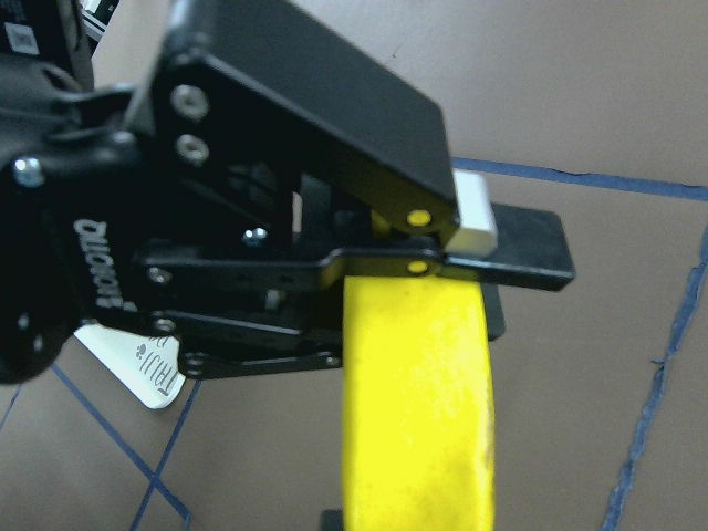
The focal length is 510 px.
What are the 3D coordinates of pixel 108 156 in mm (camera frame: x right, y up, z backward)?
(-51, 22, -105)

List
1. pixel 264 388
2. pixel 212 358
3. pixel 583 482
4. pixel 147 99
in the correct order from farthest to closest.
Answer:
pixel 264 388 > pixel 583 482 > pixel 212 358 > pixel 147 99

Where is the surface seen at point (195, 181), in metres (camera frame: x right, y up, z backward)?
(-0.033, 0.017, -0.107)

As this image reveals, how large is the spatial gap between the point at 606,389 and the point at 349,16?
0.496 meters

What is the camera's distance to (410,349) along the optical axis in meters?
0.127

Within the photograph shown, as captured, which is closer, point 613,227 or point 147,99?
point 147,99

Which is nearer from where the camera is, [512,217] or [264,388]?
[512,217]

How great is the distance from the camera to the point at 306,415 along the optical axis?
1.465ft

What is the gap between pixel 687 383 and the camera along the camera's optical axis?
293 millimetres

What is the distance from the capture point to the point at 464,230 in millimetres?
121

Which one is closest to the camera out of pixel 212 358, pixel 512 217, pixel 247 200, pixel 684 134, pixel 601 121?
pixel 247 200

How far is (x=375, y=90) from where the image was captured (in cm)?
11.3

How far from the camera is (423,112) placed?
123 millimetres

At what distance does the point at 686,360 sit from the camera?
297mm

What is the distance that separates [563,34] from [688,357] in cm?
27.3

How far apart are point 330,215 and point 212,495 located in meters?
0.439

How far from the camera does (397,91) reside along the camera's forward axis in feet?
0.392

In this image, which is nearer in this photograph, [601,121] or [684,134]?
[684,134]

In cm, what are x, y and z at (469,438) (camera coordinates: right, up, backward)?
(2.7, -4.1, -11.9)

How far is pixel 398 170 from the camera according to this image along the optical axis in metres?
0.105

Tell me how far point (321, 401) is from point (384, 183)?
36.4 centimetres

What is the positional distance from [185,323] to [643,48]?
0.390m

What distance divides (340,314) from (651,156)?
0.301 m
